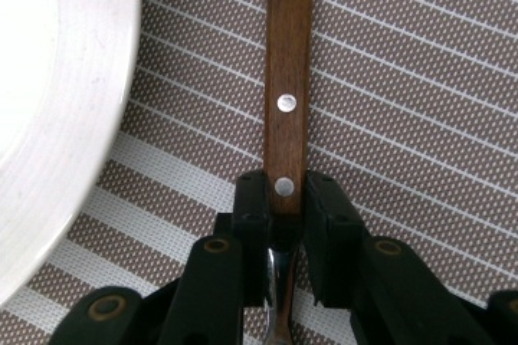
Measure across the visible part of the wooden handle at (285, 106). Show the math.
Actual size ≈ 1.1 cm
Endpoints: (266, 106), (307, 107)
Size in the image = √((307 − 266)² + (107 − 106)²) = 41 px
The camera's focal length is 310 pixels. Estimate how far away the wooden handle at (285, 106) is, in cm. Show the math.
Depth = focal length × actual size ÷ size in the image = 310 × 1.1 ÷ 41 = 8.3 cm
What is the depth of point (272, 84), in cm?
8.6
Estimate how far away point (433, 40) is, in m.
0.114
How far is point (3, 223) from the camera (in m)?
0.091
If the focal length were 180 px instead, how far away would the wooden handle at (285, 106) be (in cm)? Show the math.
Depth = focal length × actual size ÷ size in the image = 180 × 1.1 ÷ 41 = 4.8 cm
